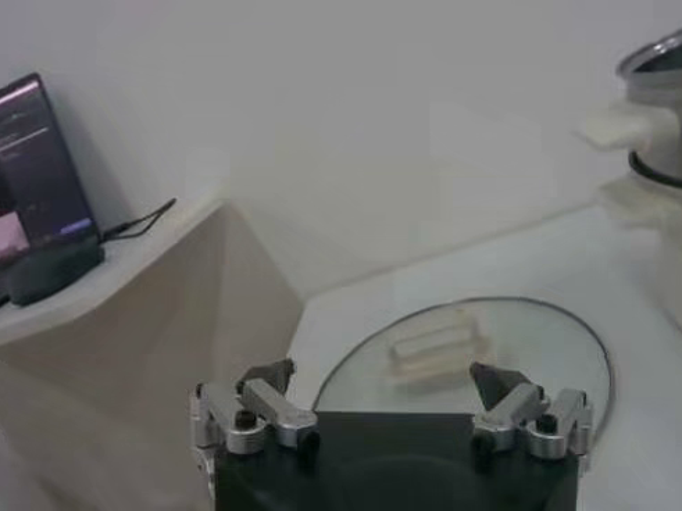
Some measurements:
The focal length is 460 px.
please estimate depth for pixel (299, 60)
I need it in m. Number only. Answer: 0.622
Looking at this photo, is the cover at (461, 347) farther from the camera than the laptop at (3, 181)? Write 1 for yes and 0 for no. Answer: 0
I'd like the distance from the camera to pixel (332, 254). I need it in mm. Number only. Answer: 725
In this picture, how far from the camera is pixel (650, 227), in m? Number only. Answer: 0.307
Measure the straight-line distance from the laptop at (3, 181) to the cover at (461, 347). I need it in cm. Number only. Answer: 69.7
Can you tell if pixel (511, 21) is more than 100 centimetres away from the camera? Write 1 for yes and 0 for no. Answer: 0
